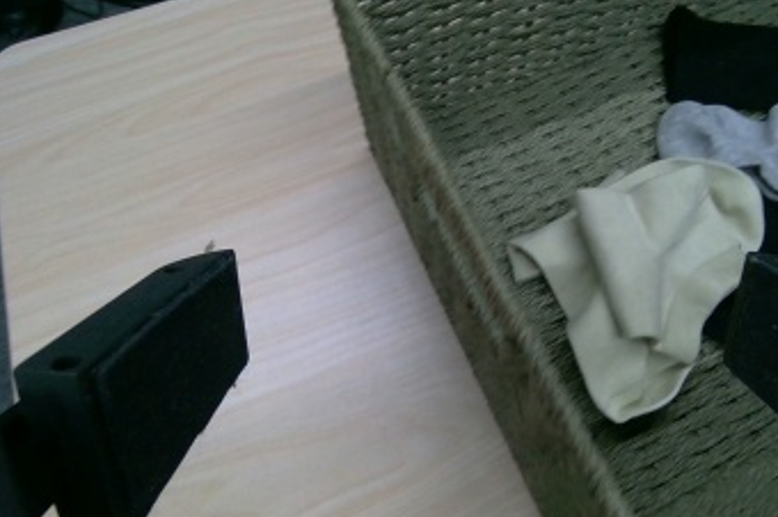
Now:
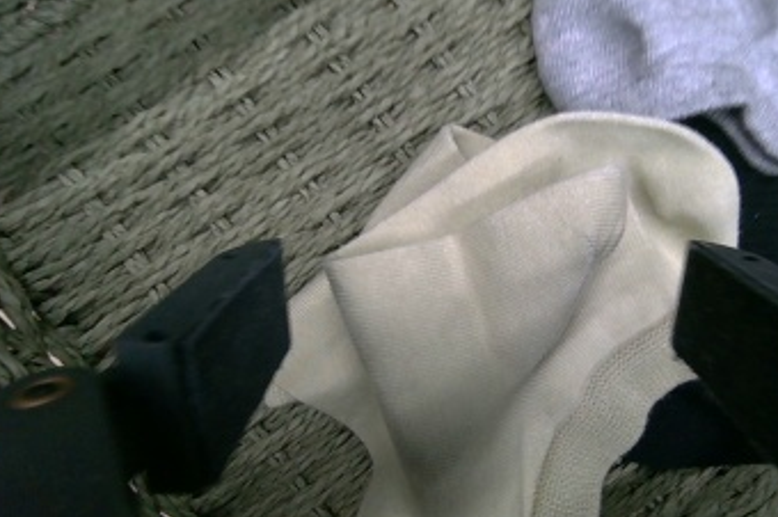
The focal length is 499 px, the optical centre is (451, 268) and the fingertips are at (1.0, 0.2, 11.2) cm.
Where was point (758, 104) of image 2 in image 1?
[767, 169]
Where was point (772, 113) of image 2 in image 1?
[774, 174]
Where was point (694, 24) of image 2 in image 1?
[733, 138]
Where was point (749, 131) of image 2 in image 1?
[763, 178]
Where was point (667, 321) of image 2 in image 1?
[730, 252]
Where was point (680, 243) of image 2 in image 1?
[734, 221]
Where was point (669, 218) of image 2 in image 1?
[728, 209]
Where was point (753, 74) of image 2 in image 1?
[764, 159]
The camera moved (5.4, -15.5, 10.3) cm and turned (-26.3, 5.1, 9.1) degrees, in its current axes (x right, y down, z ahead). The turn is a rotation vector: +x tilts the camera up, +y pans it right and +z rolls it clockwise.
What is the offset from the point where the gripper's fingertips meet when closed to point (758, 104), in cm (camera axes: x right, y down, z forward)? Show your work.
Match in image 1: (767, 169)
Lens distortion: small
Corrected for the turn = (767, 169) rotated by (26.3, -5.1, -9.1) degrees = (735, -161)
Parallax in y = -161 - 104 = -265 px
Pixels from centre = -161 - 268 = -429 px
Depth = (focal length * move down - pixels from centre * move ahead) / parallax = (499 * (-15.5) - (-429) * 10.3) / (-265) = (-7734.5 - (-4418.7)) / (-265) = -3315.8 / (-265) = 12.5 cm
Right of the camera = (x - centre x) * depth / focal length = (758 - 451) * 12.5 / 499 = 7.7 cm
Down from the camera = (y - centre y) * depth / focal length = (104 - 268) * 12.5 / 499 = -4.1 cm
Offset = (right, down, depth) - fingertips = (7.7, -4.1, 12.5) - (1.0, 0.2, 11.2) = (6.7, -4.3, 1.3) cm
Between the fingers? no
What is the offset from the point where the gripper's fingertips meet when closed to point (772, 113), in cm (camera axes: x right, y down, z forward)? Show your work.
Match in image 1: (774, 174)
Lens distortion: small
Corrected for the turn = (774, 174) rotated by (26.3, -5.1, -9.1) degrees = (742, -155)
Parallax in y = -155 - 113 = -268 px
Pixels from centre = -155 - 268 = -423 px
Depth = (focal length * move down - pixels from centre * move ahead) / parallax = (499 * (-15.5) - (-423) * 10.3) / (-268) = (-7734.5 - (-4356.9)) / (-268) = -3377.6 / (-268) = 12.6 cm
Right of the camera = (x - centre x) * depth / focal length = (772 - 451) * 12.6 / 499 = 8.1 cm
Down from the camera = (y - centre y) * depth / focal length = (113 - 268) * 12.6 / 499 = -3.9 cm
Offset = (right, down, depth) - fingertips = (8.1, -3.9, 12.6) - (1.0, 0.2, 11.2) = (7.1, -4.1, 1.4) cm
Between the fingers? no
